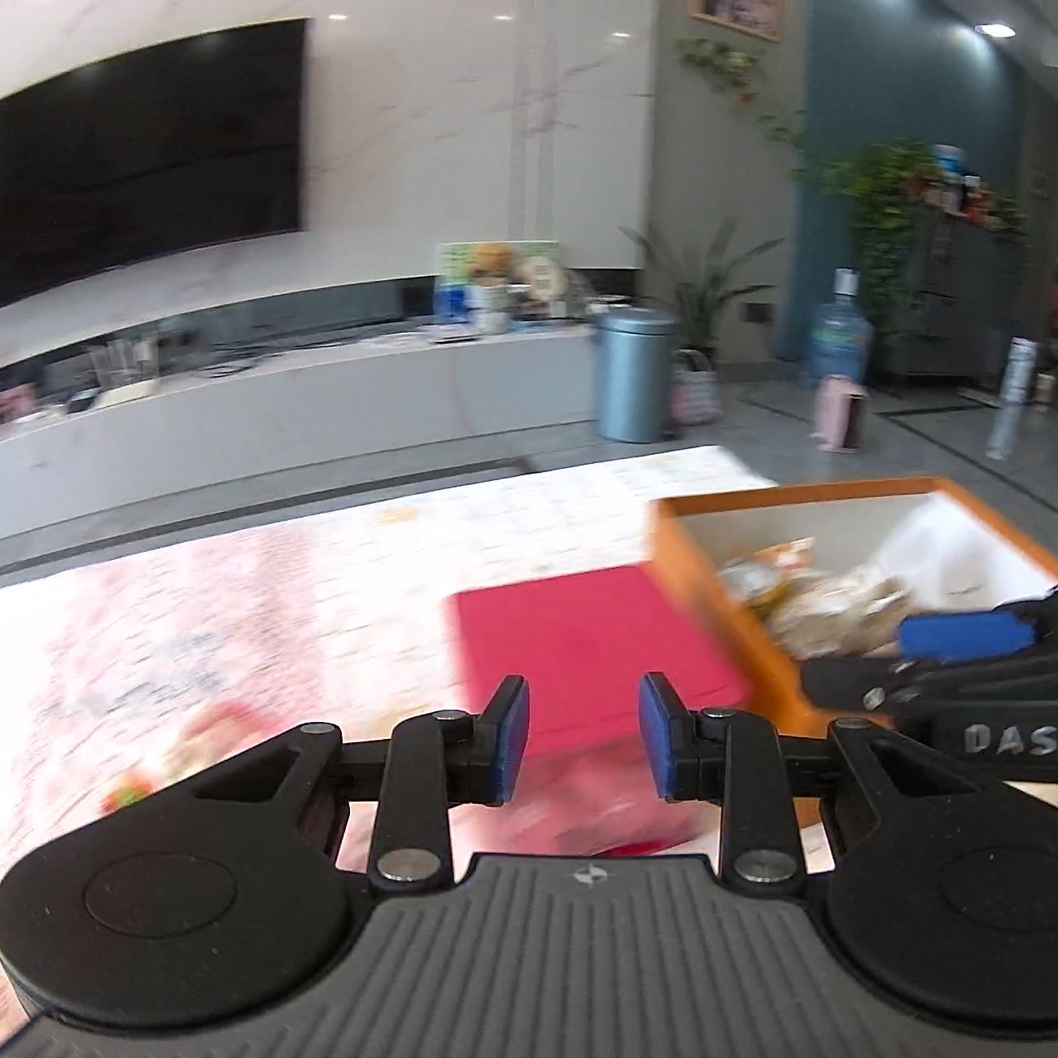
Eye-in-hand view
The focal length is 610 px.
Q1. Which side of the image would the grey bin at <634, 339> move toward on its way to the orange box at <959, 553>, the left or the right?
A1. right

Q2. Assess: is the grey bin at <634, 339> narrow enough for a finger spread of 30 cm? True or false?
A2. true

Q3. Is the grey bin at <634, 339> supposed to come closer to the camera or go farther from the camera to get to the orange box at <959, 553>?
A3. closer

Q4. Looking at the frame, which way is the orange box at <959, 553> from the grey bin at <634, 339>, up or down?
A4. down

